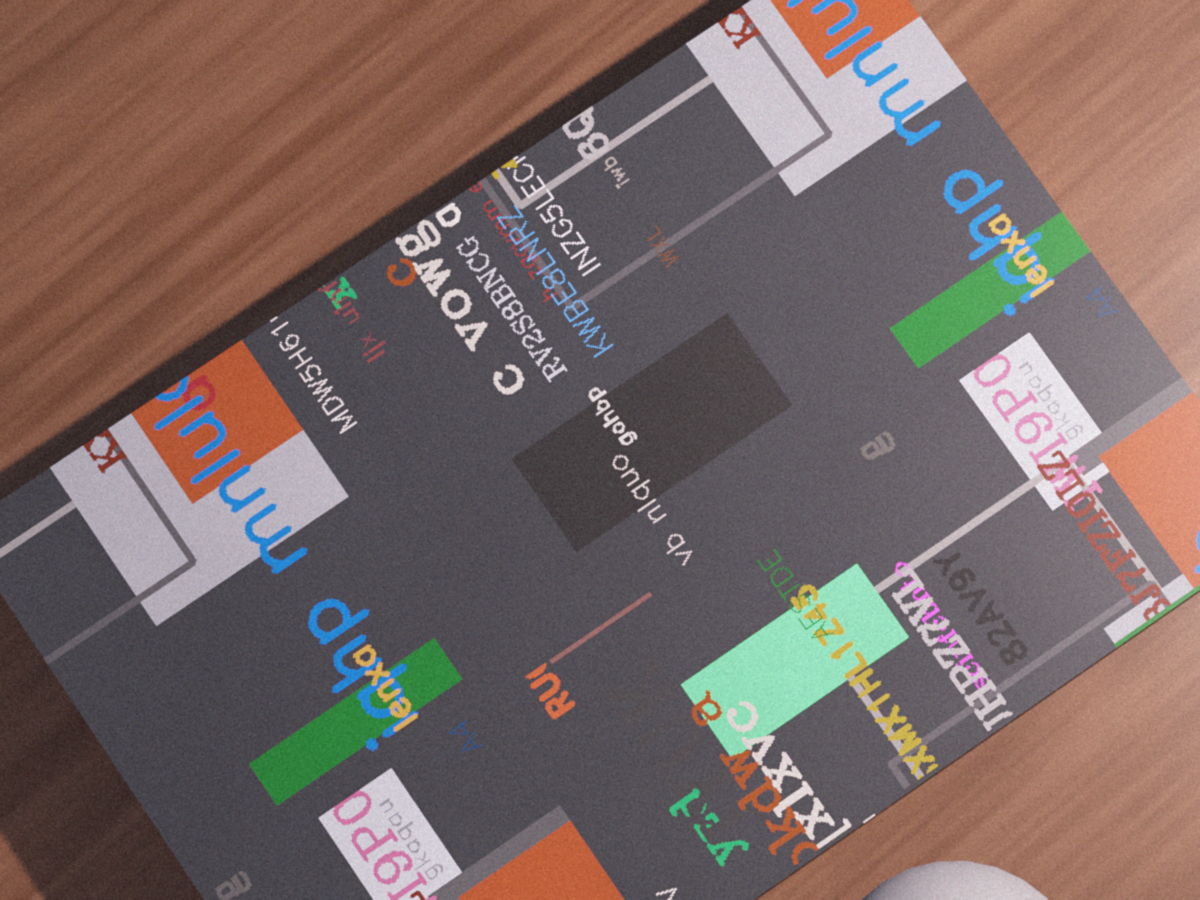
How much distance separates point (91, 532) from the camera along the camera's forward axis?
0.806 metres

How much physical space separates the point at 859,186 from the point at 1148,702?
13.4 centimetres

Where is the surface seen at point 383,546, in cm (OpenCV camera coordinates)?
(-4.8, 2.1, 80.5)

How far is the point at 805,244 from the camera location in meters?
0.817

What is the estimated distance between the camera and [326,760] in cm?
79.7

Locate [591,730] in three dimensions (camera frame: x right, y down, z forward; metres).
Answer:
(-0.002, 0.061, 0.798)

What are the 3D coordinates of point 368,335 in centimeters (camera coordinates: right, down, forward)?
(-5.1, -2.5, 81.3)

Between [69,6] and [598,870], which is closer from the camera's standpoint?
[598,870]

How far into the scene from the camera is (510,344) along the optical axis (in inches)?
32.00

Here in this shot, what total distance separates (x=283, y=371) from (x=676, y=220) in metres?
0.094

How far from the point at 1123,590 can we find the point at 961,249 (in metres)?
0.084

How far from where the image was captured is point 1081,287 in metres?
0.815

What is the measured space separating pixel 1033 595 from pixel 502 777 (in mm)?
123

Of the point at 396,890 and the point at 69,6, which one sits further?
the point at 69,6

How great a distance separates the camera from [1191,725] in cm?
82.7

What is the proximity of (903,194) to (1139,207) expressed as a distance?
64 mm

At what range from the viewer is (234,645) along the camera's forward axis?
802 mm

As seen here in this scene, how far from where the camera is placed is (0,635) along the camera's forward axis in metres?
0.831

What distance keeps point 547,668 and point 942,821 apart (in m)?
0.098

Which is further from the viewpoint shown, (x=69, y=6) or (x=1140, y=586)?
(x=69, y=6)

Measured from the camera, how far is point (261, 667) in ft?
2.627
